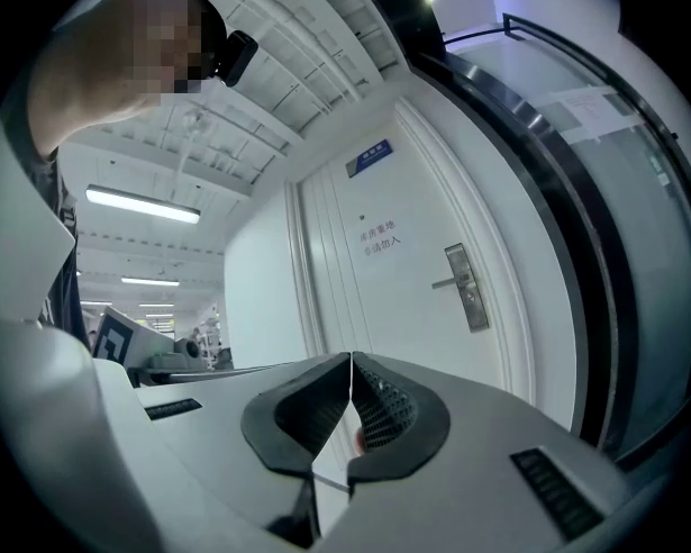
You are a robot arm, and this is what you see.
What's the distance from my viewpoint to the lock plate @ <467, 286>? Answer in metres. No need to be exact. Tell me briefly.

The lock plate @ <467, 286> sits about 0.5m away.

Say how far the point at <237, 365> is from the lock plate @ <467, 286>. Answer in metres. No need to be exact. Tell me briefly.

2.1m or so.

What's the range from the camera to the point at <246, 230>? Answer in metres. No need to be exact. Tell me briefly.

1.6m from the camera.

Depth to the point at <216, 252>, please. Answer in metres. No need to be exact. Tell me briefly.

Maybe 2.8m.

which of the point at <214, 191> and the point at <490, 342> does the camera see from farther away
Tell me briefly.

The more distant is the point at <214, 191>.

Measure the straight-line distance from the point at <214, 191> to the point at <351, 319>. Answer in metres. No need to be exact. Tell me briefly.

Close to 2.1m.

